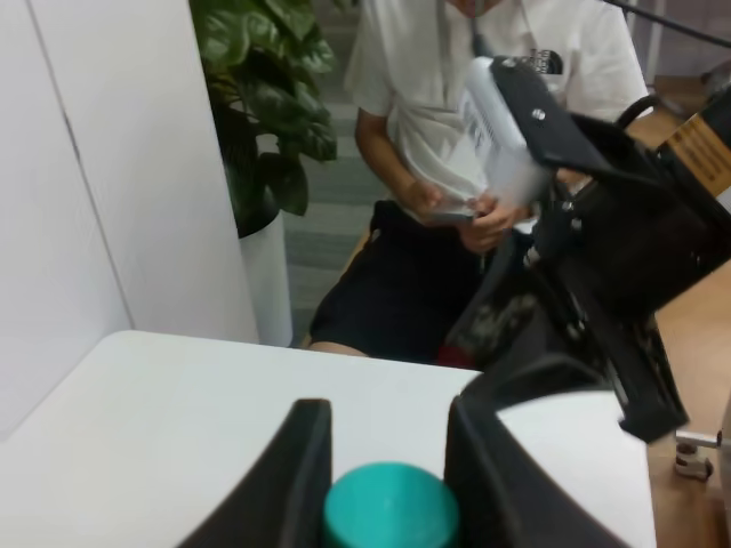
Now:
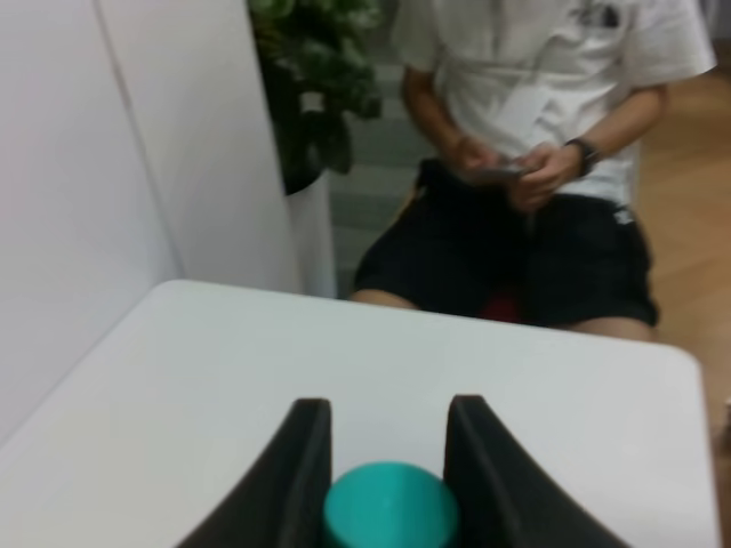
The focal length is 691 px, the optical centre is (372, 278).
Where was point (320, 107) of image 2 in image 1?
[275, 150]
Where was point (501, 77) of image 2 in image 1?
[452, 121]
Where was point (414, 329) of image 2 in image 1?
[369, 377]
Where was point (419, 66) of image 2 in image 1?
[373, 111]
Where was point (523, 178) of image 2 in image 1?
[475, 221]
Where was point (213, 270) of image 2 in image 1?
[165, 317]
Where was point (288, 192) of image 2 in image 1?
[242, 234]
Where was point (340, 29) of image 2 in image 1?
[295, 73]
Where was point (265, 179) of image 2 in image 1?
[219, 224]
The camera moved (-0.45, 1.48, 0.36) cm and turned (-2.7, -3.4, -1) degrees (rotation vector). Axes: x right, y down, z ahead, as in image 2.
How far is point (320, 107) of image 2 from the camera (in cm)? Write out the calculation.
Same point in image 1: (275, 150)
Lens distortion: small
With the camera's turn undone = (275, 150) rotated by (2.7, 3.4, 1) degrees = (318, 116)
Parallax in y = 116 − 107 = 9 px, too small to triangulate
Depth ≈ 154.3 cm
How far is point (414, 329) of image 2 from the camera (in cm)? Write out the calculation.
Same point in image 1: (369, 377)
Lens distortion: small
With the camera's turn undone = (369, 377) rotated by (2.7, 3.4, 1) degrees = (409, 344)
Parallax in y = 344 − 329 = 15 px
Pixels from centre = 344 − 278 = 66 px
Depth = (focal length × move down − pixels from centre × move ahead) ÷ parallax = (691 × 1.48 − 66 × 0.36) ÷ 15 = (1022.68 − 23.76) ÷ 15 = 998.92 ÷ 15 = 66.6 cm
